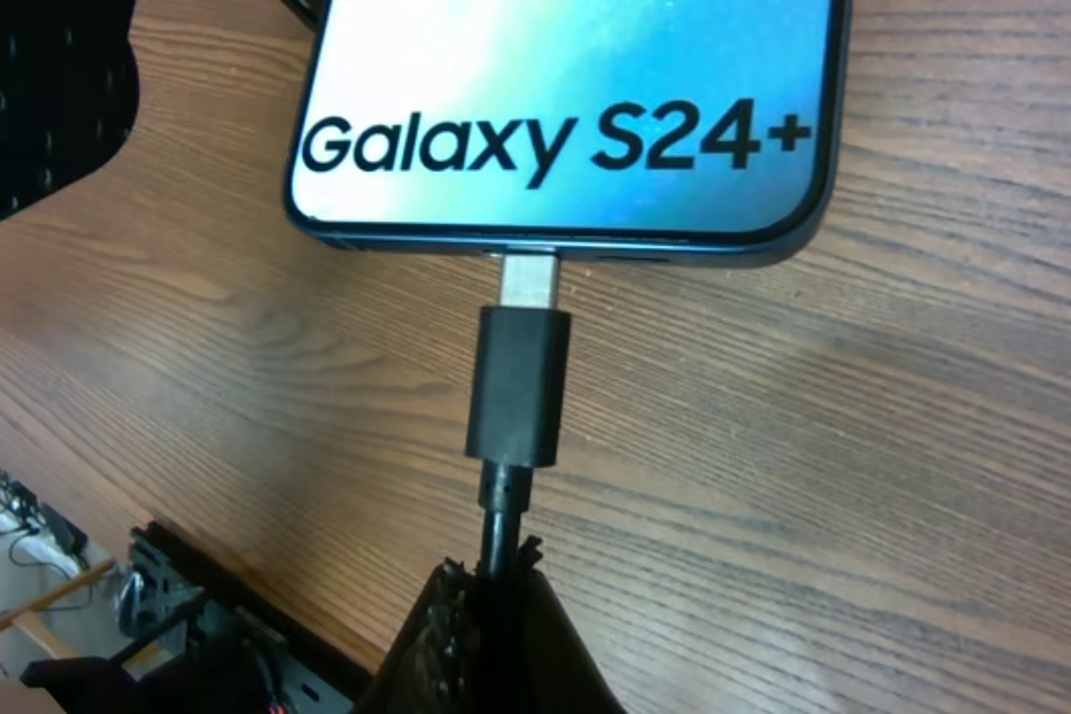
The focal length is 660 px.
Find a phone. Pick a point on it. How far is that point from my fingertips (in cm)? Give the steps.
Where the fingertips would meet: pixel (505, 600), depth: about 9.5 cm
Phone: pixel (581, 130), depth: about 8.3 cm
Forward = object depth - fingertip depth = 8.3 - 9.5 = -1.2 cm
Right of the fingertips: about 1.0 cm
Down from the fingertips: about -6.4 cm
Distance = sqrt(forward^2 + right^2 + down^2) = sqrt((-1.2)^2 + 1.0^2 + (-6.4)^2) = 6.6 cm
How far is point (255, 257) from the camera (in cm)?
42.4
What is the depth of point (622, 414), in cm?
31.3
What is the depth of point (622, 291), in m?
0.30
